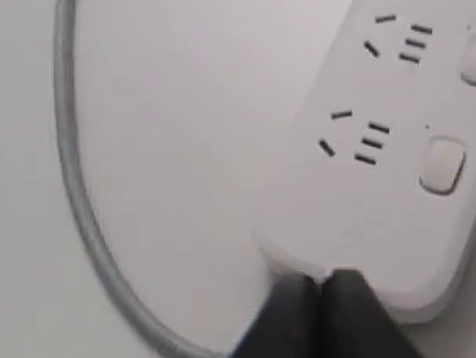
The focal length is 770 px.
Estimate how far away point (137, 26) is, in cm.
34.0
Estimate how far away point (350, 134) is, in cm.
26.4
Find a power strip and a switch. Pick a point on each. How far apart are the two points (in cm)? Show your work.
Power strip: at (402, 133), depth ≈ 26.1 cm
Switch: at (445, 160), depth ≈ 25.4 cm
Gap across the image ≈ 1.6 cm
Depth gap = 26.1 - 25.4 = 0.7 cm
Distance = √(gap across the image² + depth gap²) = √(1.6² + 0.7²) = 1.7 cm
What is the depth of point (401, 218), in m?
0.25
